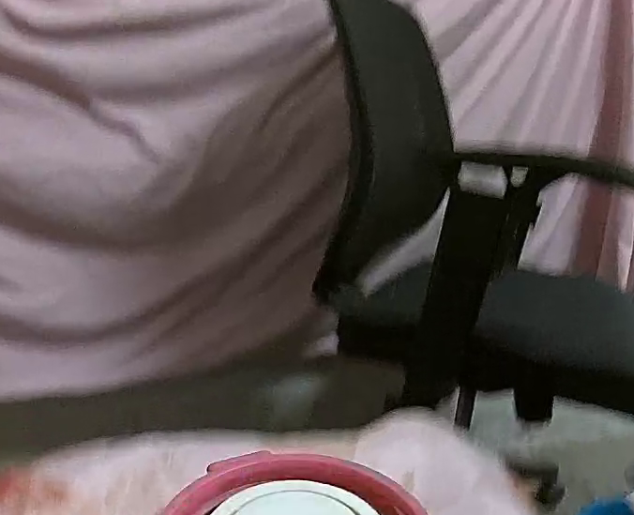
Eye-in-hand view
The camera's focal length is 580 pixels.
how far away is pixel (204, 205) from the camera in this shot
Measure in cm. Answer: About 98.8 cm
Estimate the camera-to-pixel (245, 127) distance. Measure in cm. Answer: About 97.9 cm
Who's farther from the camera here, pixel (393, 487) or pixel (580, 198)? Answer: Pixel (580, 198)
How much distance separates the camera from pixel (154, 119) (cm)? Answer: About 94.3 cm
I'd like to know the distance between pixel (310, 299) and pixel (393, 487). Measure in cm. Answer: About 95.2 cm
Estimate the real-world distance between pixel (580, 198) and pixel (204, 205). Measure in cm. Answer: About 77.3 cm
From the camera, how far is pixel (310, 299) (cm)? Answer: About 106.3 cm
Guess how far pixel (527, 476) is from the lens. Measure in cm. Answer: About 109.5 cm
